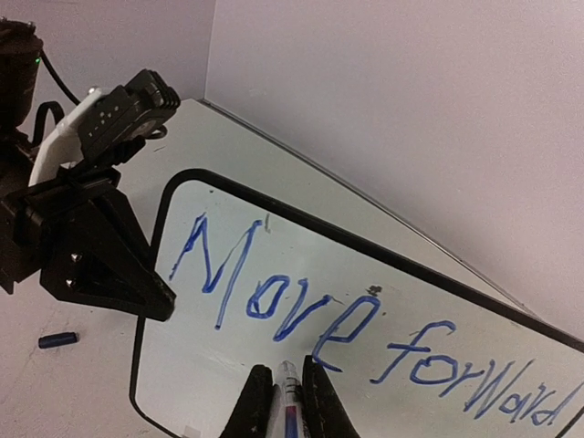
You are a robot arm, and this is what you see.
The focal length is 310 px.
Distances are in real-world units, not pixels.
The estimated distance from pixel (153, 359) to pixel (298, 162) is 45 cm.
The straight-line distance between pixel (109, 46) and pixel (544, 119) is 73 cm.
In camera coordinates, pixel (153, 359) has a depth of 19 cm.
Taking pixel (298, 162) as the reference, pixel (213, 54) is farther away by 10 cm.
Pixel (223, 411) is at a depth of 19 cm.
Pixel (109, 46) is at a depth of 47 cm.
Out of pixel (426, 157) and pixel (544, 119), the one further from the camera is pixel (426, 157).
